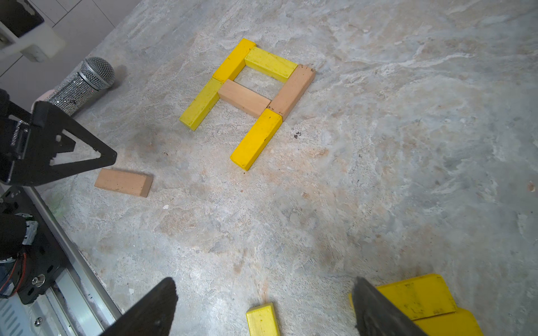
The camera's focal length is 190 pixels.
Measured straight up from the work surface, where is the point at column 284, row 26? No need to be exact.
0.00 m

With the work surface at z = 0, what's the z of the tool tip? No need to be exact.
0.14 m

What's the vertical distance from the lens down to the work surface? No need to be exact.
0.25 m

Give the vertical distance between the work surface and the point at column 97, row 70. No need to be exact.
0.04 m

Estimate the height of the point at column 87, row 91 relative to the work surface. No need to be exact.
0.03 m

